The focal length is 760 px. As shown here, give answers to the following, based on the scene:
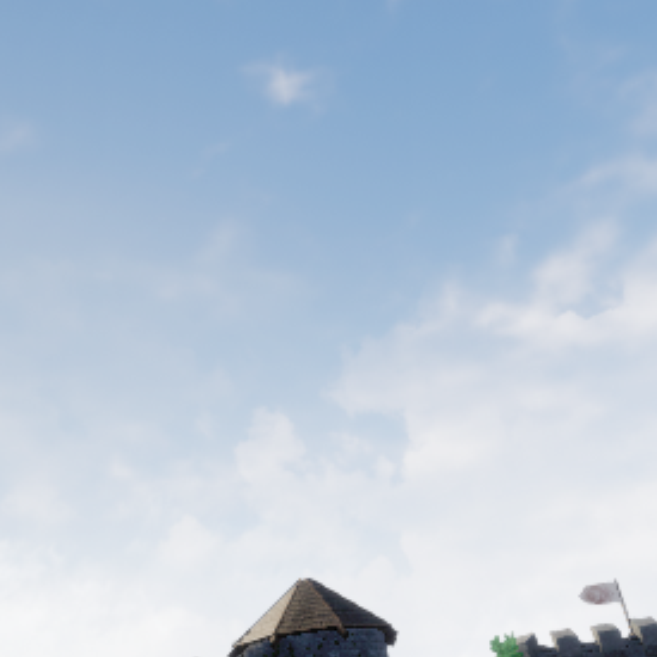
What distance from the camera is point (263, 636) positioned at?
90.6 ft

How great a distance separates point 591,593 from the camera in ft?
197

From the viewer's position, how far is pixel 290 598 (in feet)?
96.8

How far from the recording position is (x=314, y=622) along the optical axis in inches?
1095

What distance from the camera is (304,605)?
29003 millimetres
